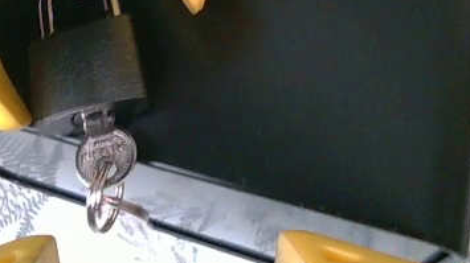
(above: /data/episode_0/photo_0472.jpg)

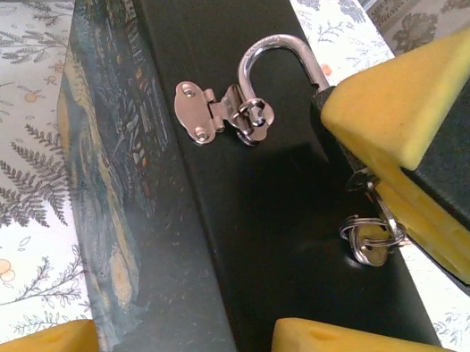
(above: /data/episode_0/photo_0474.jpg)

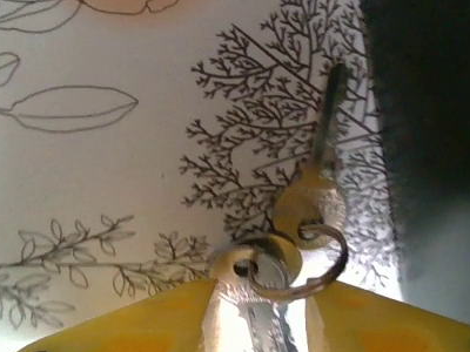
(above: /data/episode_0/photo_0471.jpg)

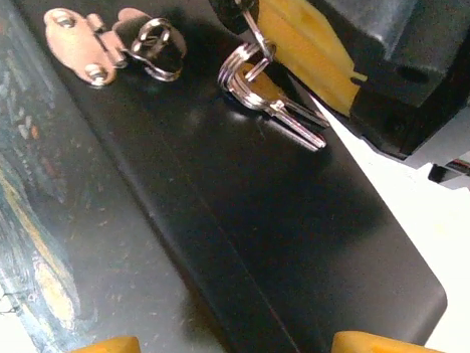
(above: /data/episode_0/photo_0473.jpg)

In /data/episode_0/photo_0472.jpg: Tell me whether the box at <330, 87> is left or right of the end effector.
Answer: right
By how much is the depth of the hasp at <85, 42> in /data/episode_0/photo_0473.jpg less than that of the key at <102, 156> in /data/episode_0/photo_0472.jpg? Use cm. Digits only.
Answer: 4.3
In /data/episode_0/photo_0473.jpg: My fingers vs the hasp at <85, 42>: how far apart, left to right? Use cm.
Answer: left by 4.0
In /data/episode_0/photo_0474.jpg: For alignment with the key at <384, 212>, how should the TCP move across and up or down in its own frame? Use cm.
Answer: right by 5.8, up by 2.3
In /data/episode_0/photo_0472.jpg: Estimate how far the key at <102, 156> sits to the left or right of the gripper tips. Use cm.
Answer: left by 1.6
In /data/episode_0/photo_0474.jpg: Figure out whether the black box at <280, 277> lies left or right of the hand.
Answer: right
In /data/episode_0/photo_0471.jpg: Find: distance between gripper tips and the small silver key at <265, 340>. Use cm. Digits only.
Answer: 1.9
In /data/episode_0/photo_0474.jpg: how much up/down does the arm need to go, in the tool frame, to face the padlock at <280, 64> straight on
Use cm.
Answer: up by 6.3
